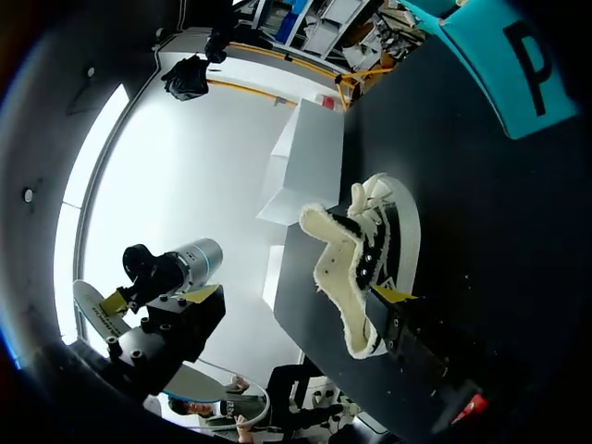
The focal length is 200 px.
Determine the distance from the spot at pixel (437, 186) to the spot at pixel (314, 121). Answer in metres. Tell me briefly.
Roughly 0.370 m.
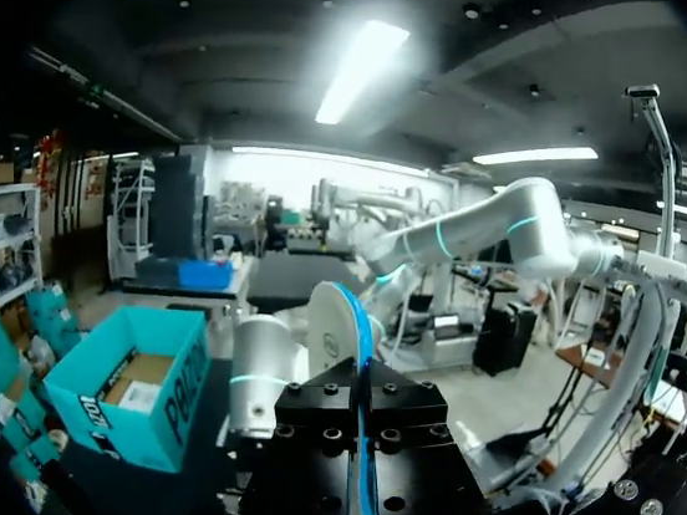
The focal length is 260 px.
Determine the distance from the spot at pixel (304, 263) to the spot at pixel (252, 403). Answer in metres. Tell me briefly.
Roughly 1.976 m.
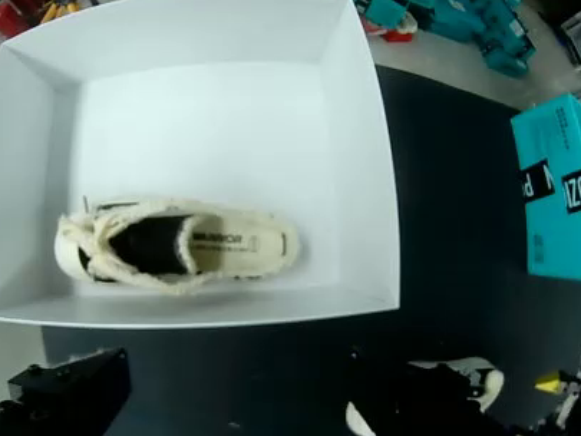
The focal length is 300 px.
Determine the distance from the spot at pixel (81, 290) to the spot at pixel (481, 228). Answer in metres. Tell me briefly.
Roughly 0.569 m.
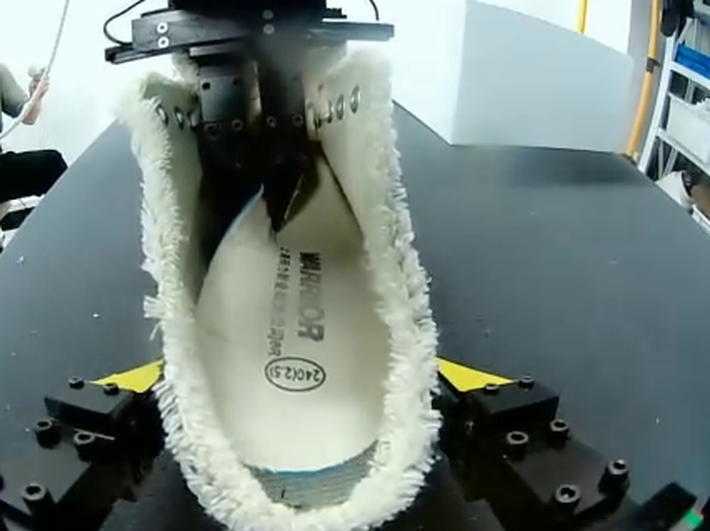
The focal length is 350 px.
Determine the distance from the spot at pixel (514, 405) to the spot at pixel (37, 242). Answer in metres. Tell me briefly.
Roughly 0.281 m.
